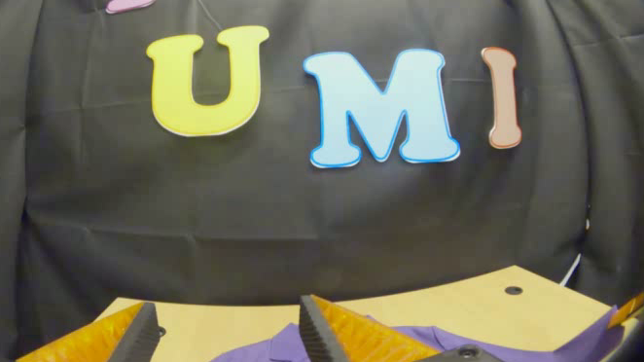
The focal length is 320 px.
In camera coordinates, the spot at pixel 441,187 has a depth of 81.6 cm.
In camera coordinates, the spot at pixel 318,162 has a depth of 77.9 cm.
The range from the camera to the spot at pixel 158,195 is 75.8 cm.
